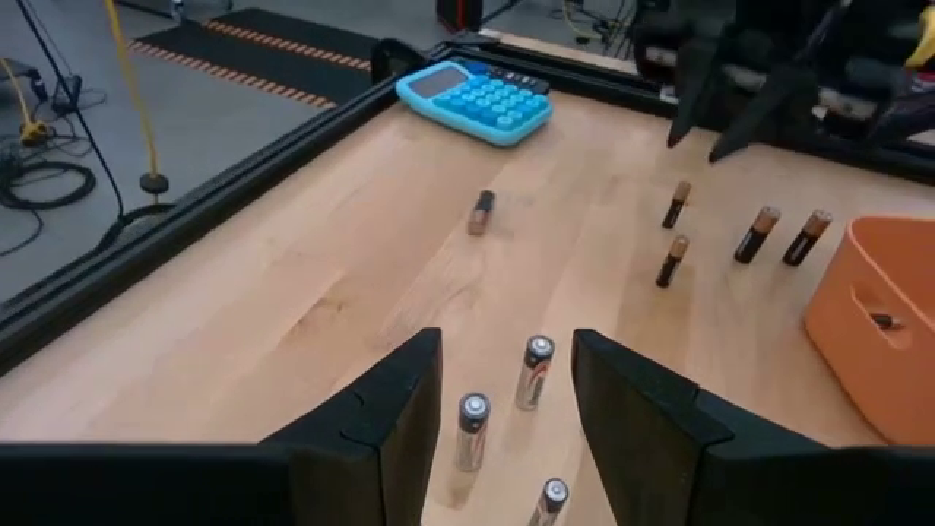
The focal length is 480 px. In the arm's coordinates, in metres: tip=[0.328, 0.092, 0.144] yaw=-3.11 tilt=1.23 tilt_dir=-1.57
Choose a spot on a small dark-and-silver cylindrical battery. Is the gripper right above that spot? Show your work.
Small dark-and-silver cylindrical battery: at (767, 218)
Going straight down, the gripper lands: below the picture
Error right in the picture ≈ 0.226 m
Error up in the picture ≈ 0.232 m
Picture right, in the arm's axes = (cos(yaw), sin(yaw)) = (cos(-3.11), sin(-3.11)) = (-1.000, -0.032)
Picture up, in the arm's axes = (-sin(yaw), cos(yaw)) = (0.032, -1.000)
Move = error right × picture right + error up × picture up = 0.226 × (-1.000, -0.032) + 0.232 × (0.032, -1.000) = (-0.219, -0.239) m
Target = tip + move = (0.328, 0.092) + (-0.219, -0.239) = (0.109, -0.147) m
Length of the move = √((-0.219)² + (-0.239)²) = 0.324 m
Lined up (within 0.02 m)? 0.324 ≥ 0.02, so no
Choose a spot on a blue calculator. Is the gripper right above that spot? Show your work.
Blue calculator: at (488, 101)
Going straight down, the gripper lands: below the picture
Error right in the picture ≈ 0.016 m
Error up in the picture ≈ 0.436 m
Picture right, in the arm's axes = (cos(yaw), sin(yaw)) = (cos(-3.11), sin(-3.11)) = (-1.000, -0.032)
Picture up, in the arm's axes = (-sin(yaw), cos(yaw)) = (0.032, -1.000)
Move = error right × picture right + error up × picture up = 0.016 × (-1.000, -0.032) + 0.436 × (0.032, -1.000) = (-0.002, -0.437) m
Target = tip + move = (0.328, 0.092) + (-0.002, -0.437) = (0.326, -0.345) m
Length of the move = √((-0.002)² + (-0.437)²) = 0.437 m
Lined up (within 0.02 m)? 0.437 ≥ 0.02, so no
